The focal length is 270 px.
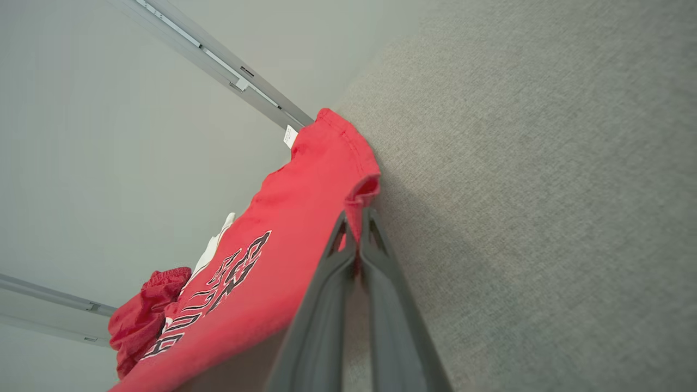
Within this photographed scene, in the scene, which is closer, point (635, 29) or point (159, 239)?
point (635, 29)

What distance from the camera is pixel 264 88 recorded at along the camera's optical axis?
0.708 metres

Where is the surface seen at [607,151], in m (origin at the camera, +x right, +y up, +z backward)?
(0.119, 0.021, -0.119)

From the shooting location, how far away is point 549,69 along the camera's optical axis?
158 millimetres

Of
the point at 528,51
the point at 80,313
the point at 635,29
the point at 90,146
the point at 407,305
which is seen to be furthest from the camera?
the point at 80,313

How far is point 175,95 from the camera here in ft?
2.183

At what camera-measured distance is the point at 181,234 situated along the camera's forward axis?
0.879 m

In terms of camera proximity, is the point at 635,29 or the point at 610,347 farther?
the point at 635,29

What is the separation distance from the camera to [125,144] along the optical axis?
2.291 feet

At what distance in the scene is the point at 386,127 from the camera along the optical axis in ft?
0.837

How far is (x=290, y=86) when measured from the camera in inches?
28.33

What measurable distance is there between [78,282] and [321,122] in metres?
1.115

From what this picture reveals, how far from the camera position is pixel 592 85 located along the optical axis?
136mm

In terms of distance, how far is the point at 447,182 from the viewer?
0.172m

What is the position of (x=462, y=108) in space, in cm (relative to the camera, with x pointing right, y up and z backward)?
(8.4, 6.4, -19.5)

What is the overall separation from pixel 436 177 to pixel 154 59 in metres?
0.745

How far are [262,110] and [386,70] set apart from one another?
0.495 meters

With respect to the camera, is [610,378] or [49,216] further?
[49,216]

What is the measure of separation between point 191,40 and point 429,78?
633 mm

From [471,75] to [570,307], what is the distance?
0.562 feet

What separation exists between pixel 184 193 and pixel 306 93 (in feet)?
1.571

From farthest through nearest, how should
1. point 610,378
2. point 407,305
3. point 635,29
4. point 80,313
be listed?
point 80,313 > point 635,29 > point 610,378 > point 407,305

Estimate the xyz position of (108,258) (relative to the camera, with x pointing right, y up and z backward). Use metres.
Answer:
(-0.797, -0.209, -0.861)
